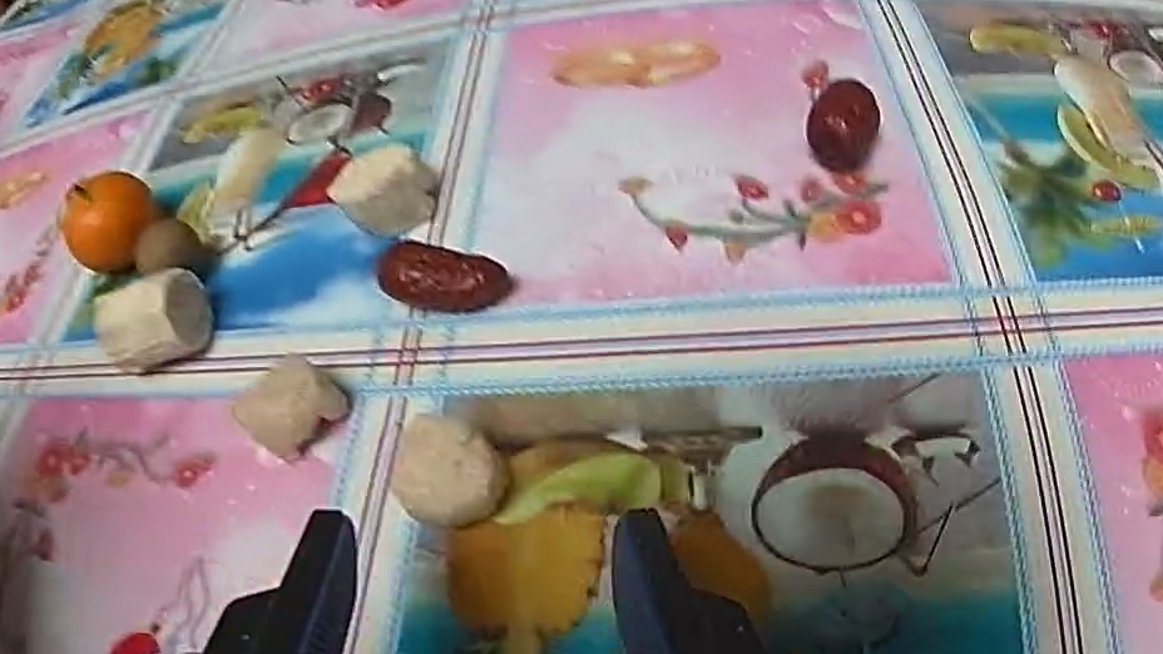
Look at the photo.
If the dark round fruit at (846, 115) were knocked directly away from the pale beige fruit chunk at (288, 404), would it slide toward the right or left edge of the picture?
right
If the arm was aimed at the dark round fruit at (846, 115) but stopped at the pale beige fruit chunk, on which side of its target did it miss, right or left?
left
